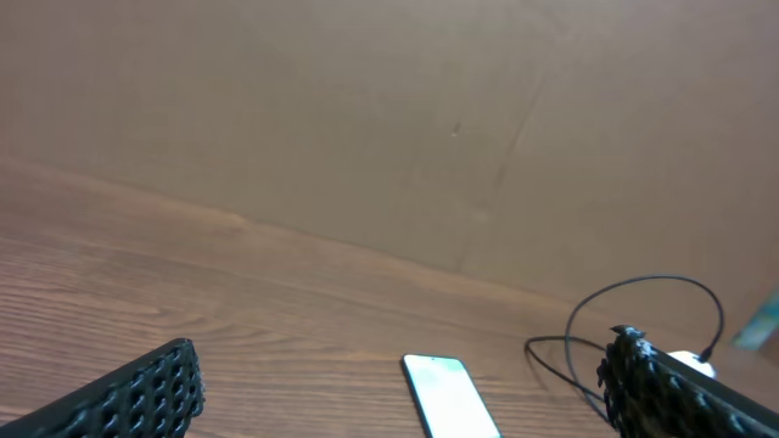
The lateral correction needed for the phone is to the right.
Ignoring sideways offset, the phone is ahead of the fingertips along the approach axis by 18 cm.
